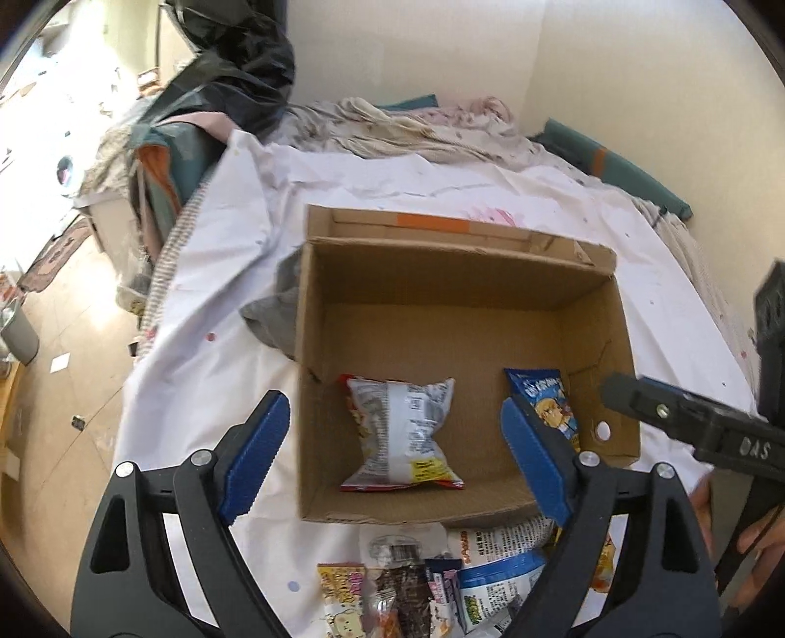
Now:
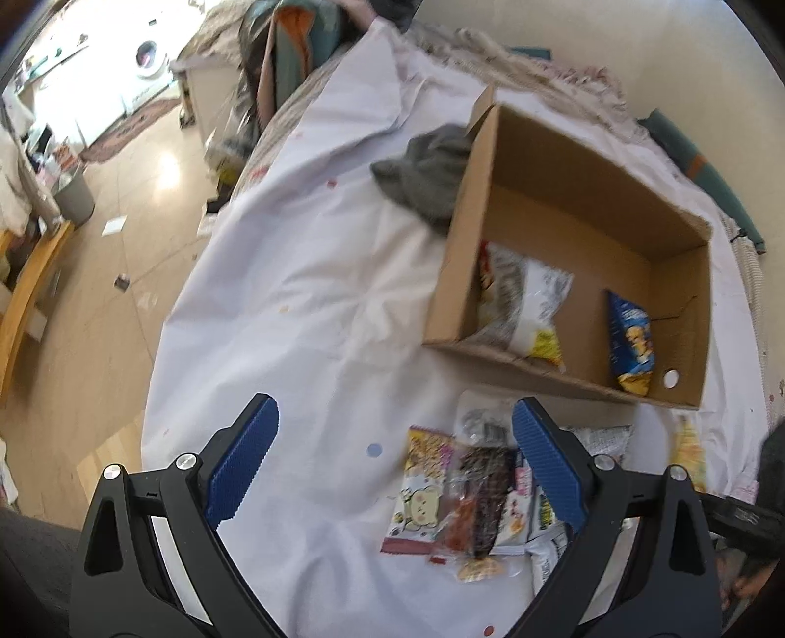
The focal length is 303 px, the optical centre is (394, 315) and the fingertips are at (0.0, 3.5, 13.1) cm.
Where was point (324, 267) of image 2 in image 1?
[214, 432]
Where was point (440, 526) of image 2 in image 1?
[369, 637]
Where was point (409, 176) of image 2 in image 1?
[270, 319]
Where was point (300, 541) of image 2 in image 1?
out of view
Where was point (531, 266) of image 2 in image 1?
[393, 396]
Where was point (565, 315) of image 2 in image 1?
[453, 423]
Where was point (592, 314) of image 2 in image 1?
[491, 404]
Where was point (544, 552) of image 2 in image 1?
[488, 636]
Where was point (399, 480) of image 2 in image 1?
[321, 607]
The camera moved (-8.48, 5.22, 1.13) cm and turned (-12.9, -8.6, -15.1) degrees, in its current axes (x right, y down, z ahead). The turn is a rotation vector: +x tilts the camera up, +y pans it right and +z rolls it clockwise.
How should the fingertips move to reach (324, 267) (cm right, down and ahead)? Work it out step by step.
Same point in image 1: (214, 432)
Lens distortion: too large to triangulate
Depth ≈ 25.9 cm
Right of the camera ≈ -6.2 cm
Down from the camera ≈ -4.2 cm
Offset = (right, down, depth) - fingertips = (-6.2, -4.2, 25.9) - (0.0, 3.5, 13.1) = (-6.2, -7.7, 12.8) cm
Would the fingertips close on that exact spot? no
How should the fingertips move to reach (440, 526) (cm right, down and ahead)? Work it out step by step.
Same point in image 1: (369, 637)
Lens distortion: too large to triangulate
Depth ≈ 16.9 cm
Right of the camera ≈ 3.1 cm
Down from the camera ≈ 14.5 cm
Offset = (right, down, depth) - fingertips = (3.1, 14.5, 16.9) - (0.0, 3.5, 13.1) = (3.1, 11.0, 3.8) cm
Would the fingertips close on that exact spot? no
